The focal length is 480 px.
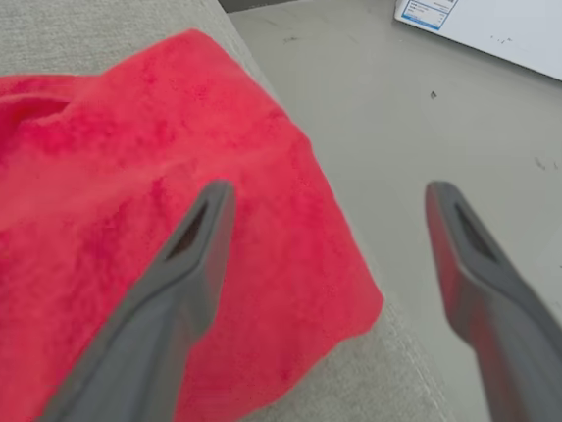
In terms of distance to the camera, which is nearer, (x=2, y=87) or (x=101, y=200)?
(x=101, y=200)

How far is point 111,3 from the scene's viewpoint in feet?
0.75

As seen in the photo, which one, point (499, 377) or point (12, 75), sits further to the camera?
point (12, 75)

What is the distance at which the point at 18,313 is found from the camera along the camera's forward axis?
13.2 cm

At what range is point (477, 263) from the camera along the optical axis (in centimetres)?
7.9

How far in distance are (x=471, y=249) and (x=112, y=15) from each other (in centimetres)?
20.5

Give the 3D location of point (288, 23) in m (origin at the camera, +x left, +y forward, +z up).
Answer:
(-0.013, 0.767, 0.308)

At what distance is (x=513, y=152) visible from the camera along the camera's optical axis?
2.263 ft

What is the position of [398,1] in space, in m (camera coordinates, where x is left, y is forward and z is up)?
(-0.206, 0.805, 0.368)

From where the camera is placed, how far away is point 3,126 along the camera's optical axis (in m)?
0.15

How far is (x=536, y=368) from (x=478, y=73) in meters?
0.83

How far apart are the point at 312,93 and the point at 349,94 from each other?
5.9cm

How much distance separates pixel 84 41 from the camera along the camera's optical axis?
0.690 ft

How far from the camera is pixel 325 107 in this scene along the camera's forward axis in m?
0.70

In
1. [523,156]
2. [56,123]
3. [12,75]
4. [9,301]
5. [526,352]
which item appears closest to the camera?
[526,352]

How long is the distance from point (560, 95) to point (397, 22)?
1.028 feet

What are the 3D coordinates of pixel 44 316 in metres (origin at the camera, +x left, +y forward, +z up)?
(0.061, 0.133, -0.027)

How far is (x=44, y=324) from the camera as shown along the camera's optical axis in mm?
132

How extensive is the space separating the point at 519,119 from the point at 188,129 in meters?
0.71

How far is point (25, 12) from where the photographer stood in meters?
0.21

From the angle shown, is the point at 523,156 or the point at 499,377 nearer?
the point at 499,377

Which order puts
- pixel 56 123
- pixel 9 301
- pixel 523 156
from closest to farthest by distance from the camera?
pixel 9 301 < pixel 56 123 < pixel 523 156
